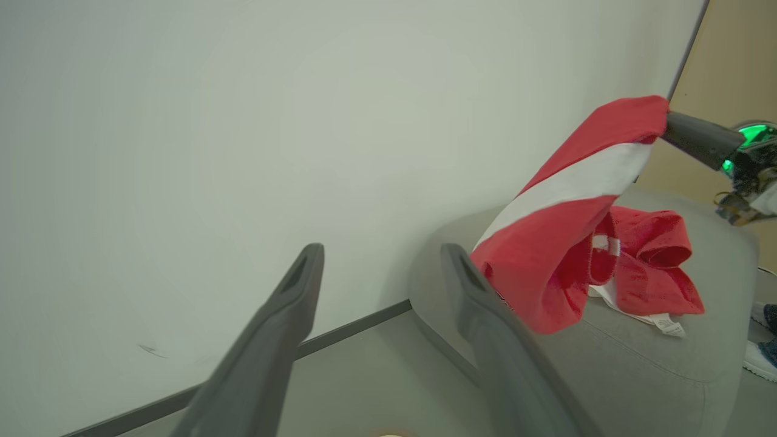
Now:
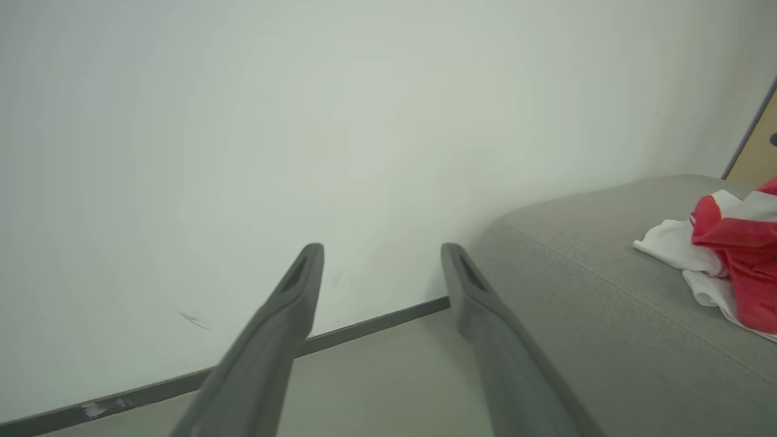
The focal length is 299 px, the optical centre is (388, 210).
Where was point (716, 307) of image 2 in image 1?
[600, 297]
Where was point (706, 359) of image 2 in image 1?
[597, 338]
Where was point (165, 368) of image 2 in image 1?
[125, 400]
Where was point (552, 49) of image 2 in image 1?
[472, 82]
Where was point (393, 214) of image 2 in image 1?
[342, 233]
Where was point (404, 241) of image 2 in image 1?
[355, 256]
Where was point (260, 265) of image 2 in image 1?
[216, 291]
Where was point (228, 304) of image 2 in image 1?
[186, 332]
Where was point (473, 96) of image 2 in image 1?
[406, 126]
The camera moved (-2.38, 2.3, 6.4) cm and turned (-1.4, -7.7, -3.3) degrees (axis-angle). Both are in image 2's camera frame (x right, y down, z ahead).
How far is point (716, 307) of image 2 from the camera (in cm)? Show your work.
Match in image 1: (600, 297)
Lens distortion: too large to triangulate
Depth ≈ 35.8 cm
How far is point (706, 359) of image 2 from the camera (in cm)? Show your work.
Match in image 1: (597, 338)
Lens distortion: too large to triangulate
Depth ≈ 33.3 cm
